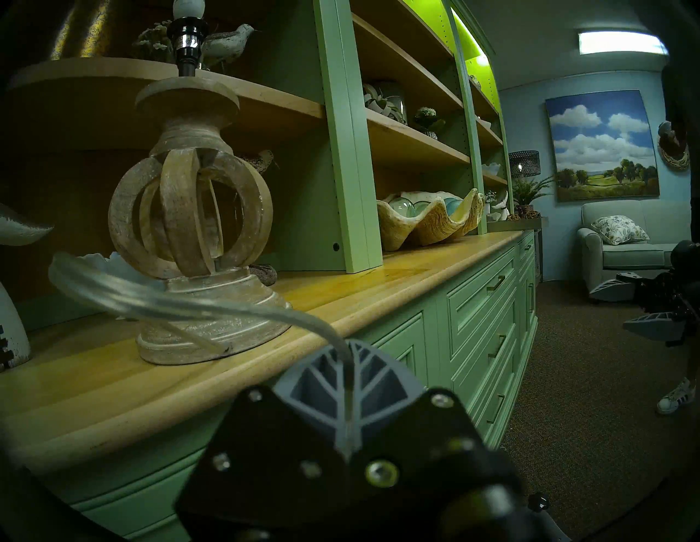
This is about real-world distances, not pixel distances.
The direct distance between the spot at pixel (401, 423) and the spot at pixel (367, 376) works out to 29 mm.
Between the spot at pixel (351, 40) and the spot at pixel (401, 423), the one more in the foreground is the spot at pixel (401, 423).
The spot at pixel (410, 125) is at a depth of 985 mm.
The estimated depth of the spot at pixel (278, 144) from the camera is 552 mm.
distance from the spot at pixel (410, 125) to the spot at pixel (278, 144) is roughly 655 mm
